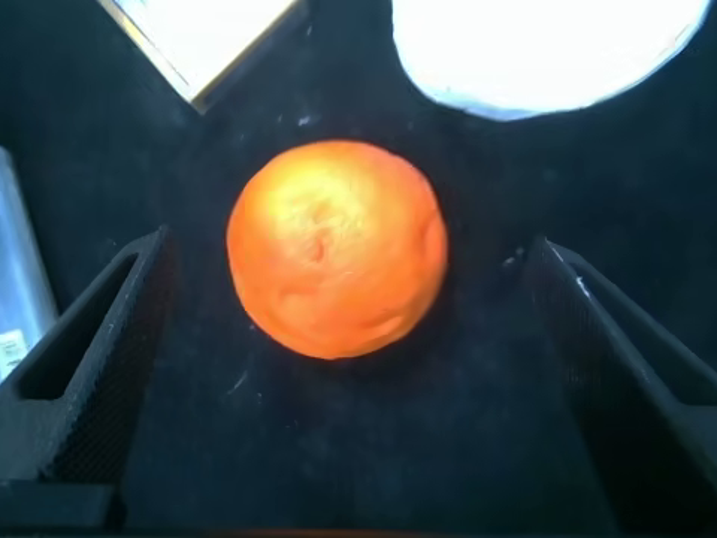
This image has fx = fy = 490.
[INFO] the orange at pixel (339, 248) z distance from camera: 13.3 cm
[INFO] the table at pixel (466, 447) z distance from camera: 20.1 cm
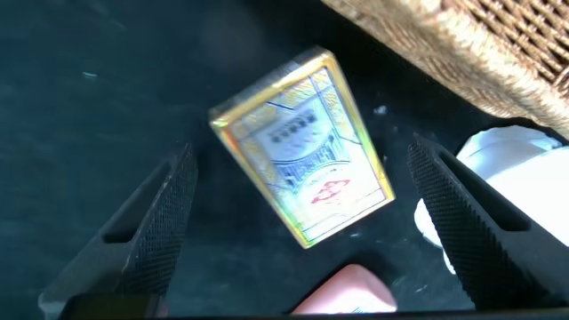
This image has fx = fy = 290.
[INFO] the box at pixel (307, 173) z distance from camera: 14.7 cm
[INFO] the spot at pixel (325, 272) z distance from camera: 20.9 cm
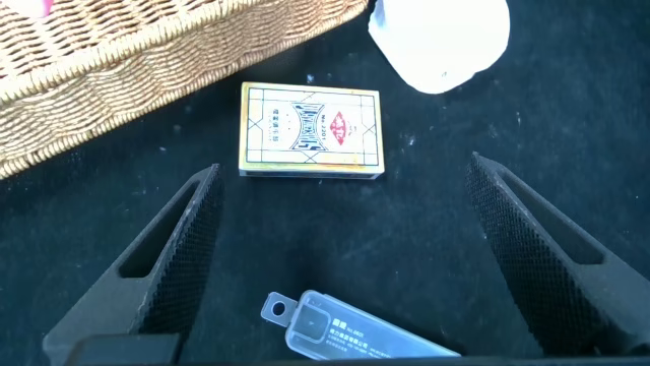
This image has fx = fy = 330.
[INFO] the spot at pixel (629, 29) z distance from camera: 31.2 cm
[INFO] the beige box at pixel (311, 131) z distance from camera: 21.9 cm
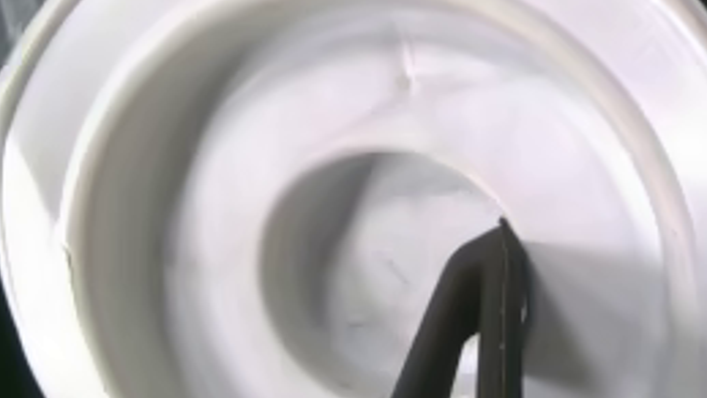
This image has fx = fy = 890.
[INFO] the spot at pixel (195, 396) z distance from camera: 15.1 cm
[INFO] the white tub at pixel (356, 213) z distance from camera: 14.4 cm
